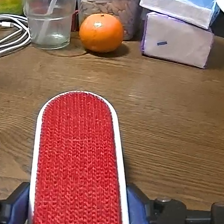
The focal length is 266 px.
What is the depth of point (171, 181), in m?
0.204
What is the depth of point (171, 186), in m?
0.201
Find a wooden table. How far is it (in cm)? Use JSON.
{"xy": [169, 106], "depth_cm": 28.4}
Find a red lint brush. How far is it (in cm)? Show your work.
Location: (77, 170)
Opposite edges: (31, 178), (125, 178)
Apparent size = 125 - 31 = 94 px
Real size ~ 5.0 cm
Depth = focal length * real size / apparent size = 266 * 5.0 / 94 = 14.1 cm
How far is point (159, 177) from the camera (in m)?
0.208
